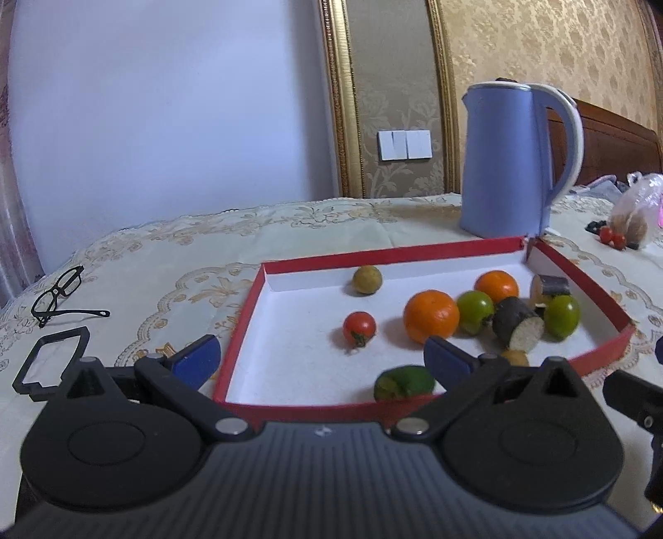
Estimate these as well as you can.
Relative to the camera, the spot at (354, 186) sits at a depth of 887 mm.
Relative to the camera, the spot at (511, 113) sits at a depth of 324 mm.
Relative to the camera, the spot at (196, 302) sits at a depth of 327 mm.
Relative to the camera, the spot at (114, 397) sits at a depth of 62 mm.
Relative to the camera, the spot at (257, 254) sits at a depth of 435 mm.
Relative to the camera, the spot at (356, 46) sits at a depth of 742 mm.
